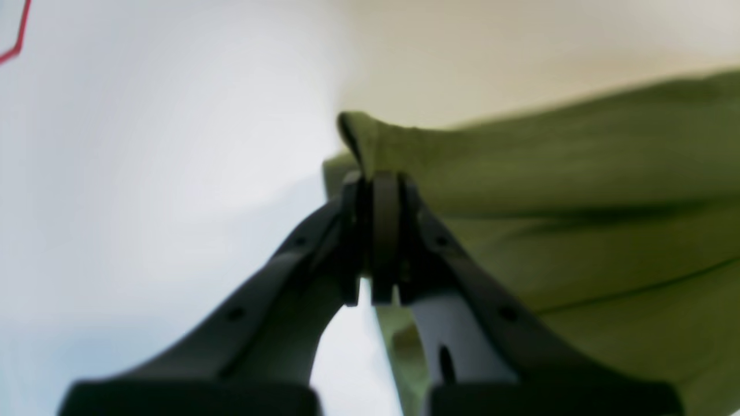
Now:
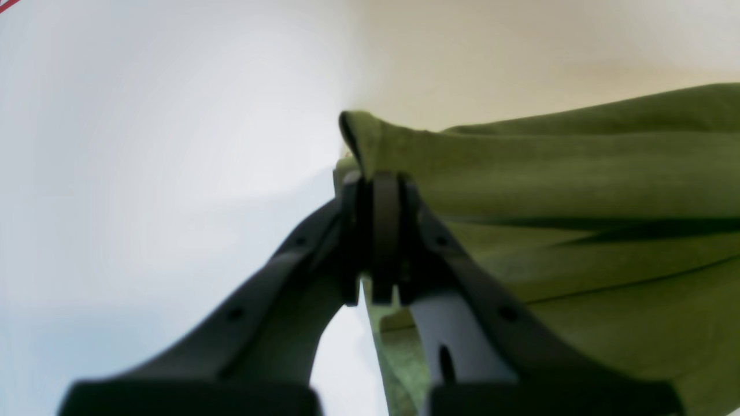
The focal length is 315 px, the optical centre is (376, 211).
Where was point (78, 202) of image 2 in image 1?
[75, 253]
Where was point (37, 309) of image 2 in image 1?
[41, 360]
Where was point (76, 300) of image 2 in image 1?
[78, 350]
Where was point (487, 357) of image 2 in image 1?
on the gripper
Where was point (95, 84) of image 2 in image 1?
[84, 135]
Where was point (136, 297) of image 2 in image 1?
[136, 344]
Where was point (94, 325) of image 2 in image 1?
[97, 374]
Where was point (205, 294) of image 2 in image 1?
hidden
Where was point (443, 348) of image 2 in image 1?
on the gripper
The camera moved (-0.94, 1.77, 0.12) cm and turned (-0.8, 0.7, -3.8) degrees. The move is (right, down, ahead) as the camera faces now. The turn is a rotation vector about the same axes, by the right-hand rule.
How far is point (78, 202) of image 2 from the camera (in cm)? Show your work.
Match in image 1: (75, 253)
Lens distortion: small
Without the rotation = (75, 253) rotated by (0.8, -0.7, 3.8) degrees = (66, 229)
Disparity in y = 229 - 202 = 27 px
Pixels from centre = 229 - 211 = 18 px
Depth = (focal length × move down - pixels from centre × move ahead) / disparity = (315 × 1.77 - 18 × 0.12) / 27 = (557.55 - 2.16) / 27 = 555.39 / 27 = 20.6 cm
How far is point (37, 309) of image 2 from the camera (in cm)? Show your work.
Match in image 1: (41, 360)
Lens distortion: too large to triangulate
Depth ≈ 20.4 cm
